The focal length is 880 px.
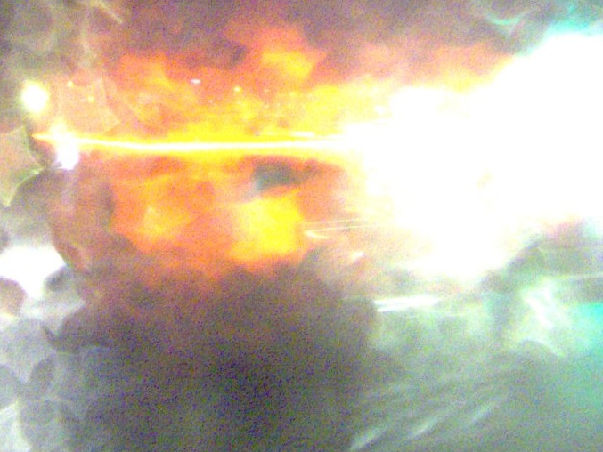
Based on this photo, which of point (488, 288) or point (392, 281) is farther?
point (488, 288)

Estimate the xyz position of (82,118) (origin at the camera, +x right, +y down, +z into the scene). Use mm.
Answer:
(-3160, -1486, 12409)

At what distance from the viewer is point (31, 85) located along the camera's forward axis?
1455cm

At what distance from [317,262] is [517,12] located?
1215 cm

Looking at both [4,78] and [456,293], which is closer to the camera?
[456,293]

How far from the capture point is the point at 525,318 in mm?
5237

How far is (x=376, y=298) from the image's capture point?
4058 millimetres

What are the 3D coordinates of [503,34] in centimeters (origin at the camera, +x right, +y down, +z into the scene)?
(323, -310, 1559)

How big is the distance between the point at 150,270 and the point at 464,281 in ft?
5.50

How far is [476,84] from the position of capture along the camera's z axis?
1996 centimetres

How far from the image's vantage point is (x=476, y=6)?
1593cm

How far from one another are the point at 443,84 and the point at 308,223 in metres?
16.0

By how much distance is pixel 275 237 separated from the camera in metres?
4.43

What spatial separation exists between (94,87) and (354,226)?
8.79 m

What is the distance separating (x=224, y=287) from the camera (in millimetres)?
3538

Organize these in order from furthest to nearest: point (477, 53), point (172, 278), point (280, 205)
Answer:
1. point (477, 53)
2. point (280, 205)
3. point (172, 278)

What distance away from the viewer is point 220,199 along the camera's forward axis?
5217 mm

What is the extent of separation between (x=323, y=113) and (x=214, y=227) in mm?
41611

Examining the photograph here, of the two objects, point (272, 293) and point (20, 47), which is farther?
point (20, 47)

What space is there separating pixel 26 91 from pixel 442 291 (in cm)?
1178

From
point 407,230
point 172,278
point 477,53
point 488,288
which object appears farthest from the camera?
point 477,53

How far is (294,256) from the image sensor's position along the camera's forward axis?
3.74 m

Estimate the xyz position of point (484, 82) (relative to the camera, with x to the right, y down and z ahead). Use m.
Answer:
(3.65, -2.94, 19.59)
